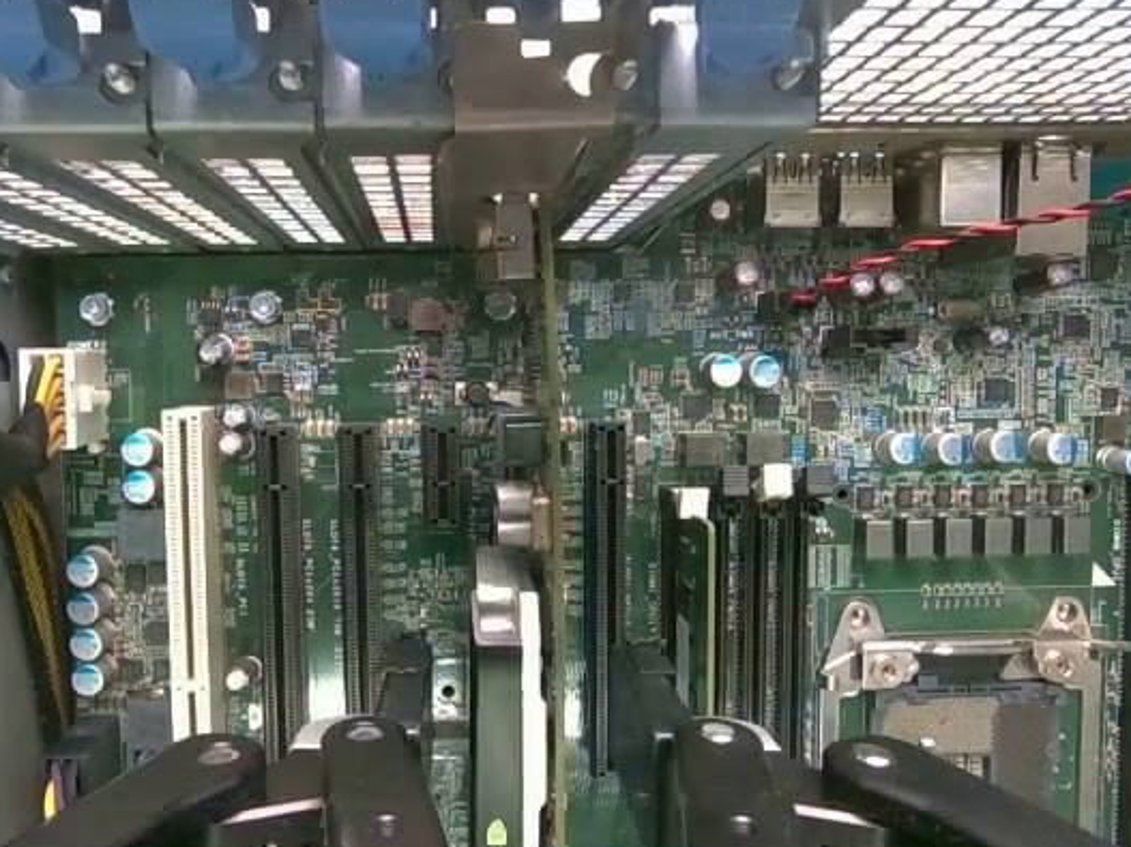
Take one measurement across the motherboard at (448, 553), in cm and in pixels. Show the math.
Actual size ≈ 27.2 cm
Edges: (70, 569), (1127, 525)
Size in the image = √((1127 − 70)² + (569 − 525)²) = 1058 px
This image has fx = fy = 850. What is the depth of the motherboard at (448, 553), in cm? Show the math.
Distance = focal length × actual size / size in the image = 850 × 27.2 / 1058 = 21.9 cm
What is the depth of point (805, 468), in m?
0.200
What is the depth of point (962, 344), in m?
0.217
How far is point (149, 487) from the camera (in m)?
0.205
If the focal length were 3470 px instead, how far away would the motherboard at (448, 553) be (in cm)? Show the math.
Distance = focal length × actual size / size in the image = 3470 × 27.2 / 1058 = 89.2 cm
